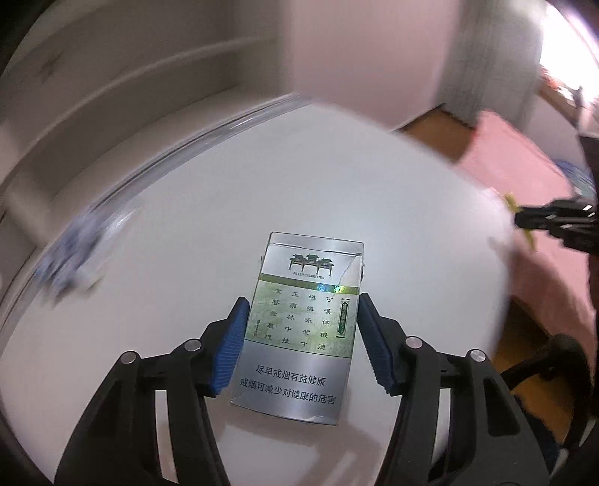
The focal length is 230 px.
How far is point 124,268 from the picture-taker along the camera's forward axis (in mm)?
168

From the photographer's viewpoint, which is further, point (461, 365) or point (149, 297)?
point (149, 297)

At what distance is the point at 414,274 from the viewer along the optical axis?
0.575ft

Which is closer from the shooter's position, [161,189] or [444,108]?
[161,189]

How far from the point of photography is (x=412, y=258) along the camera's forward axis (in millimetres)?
184

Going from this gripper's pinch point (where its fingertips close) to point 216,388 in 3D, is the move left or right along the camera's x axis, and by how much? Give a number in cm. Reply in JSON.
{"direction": "left", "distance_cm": 2.8}

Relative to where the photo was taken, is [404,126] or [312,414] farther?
[404,126]

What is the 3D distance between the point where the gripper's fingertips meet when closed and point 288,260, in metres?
0.027

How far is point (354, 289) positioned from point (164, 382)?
0.097m

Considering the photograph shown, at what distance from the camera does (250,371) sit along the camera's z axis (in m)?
0.097

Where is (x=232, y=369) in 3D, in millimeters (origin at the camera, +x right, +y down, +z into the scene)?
(-28, 52, 81)

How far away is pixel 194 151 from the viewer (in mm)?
267

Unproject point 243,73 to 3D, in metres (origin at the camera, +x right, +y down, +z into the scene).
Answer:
(-0.123, -0.367, 0.389)

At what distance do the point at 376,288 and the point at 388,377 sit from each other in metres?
0.106

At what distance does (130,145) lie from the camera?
0.964ft

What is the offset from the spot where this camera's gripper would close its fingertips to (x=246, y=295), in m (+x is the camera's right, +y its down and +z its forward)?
(-0.039, 0.004, 0.032)

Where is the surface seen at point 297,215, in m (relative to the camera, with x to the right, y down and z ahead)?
(-0.002, -0.025, 0.207)

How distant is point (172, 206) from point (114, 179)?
0.479 ft

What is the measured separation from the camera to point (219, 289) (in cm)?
16.4

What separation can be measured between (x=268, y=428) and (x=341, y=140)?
1.046 ft

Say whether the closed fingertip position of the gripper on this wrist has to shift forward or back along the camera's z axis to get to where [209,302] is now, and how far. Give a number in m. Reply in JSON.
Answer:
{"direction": "forward", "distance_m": 0.027}

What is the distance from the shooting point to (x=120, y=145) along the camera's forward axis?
0.299 m

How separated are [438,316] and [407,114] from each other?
1.857 metres

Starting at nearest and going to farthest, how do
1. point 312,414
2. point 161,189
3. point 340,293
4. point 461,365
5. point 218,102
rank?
point 461,365 → point 312,414 → point 340,293 → point 161,189 → point 218,102

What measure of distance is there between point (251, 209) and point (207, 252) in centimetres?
5.8

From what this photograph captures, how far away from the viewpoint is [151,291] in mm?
158

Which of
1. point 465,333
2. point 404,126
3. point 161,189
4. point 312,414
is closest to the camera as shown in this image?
point 312,414
